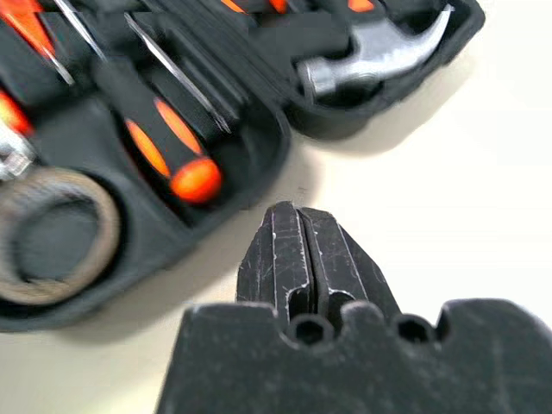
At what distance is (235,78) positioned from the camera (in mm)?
161

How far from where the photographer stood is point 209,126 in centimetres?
15.9

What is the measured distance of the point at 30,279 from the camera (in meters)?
0.123

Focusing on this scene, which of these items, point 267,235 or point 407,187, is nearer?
point 267,235

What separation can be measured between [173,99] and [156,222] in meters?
0.064

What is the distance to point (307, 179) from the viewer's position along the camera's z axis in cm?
16.9

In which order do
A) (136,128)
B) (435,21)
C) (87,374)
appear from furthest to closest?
(435,21), (136,128), (87,374)

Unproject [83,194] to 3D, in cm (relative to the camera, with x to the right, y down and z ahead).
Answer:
(-7.7, -0.4, 13.8)

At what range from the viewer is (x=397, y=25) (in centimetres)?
18.4

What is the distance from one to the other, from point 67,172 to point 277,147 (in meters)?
0.087

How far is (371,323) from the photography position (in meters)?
0.048

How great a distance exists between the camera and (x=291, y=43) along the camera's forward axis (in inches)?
6.83

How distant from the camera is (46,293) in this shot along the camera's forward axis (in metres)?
0.117

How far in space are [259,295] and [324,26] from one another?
163mm

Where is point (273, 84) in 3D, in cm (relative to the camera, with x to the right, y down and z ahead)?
(0.0, -5.6, 15.8)

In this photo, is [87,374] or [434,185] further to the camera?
[434,185]

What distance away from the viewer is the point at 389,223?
161mm

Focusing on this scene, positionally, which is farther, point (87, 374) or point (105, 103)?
point (105, 103)

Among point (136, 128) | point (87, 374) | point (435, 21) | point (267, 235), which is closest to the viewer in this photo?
point (267, 235)

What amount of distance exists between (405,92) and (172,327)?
148 millimetres

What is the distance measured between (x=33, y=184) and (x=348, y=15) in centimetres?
17.1

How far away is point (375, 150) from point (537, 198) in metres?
0.081

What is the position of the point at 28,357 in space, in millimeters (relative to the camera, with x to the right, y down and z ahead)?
(-89, 55, 122)
